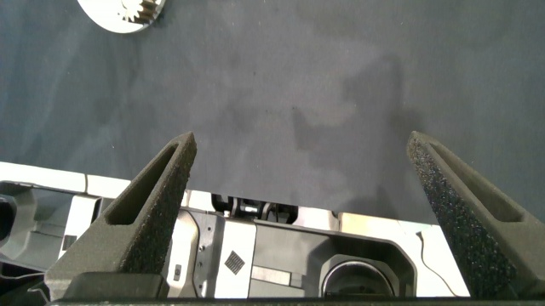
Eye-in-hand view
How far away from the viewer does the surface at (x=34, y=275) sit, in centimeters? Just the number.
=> 60.7
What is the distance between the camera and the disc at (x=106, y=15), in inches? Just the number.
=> 13.2
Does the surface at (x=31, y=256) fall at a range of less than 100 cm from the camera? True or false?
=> true
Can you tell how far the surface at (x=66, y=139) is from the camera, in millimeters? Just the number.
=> 423
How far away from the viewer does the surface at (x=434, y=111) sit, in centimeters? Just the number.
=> 27.1
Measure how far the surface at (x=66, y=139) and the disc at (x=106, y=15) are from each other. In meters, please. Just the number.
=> 0.207
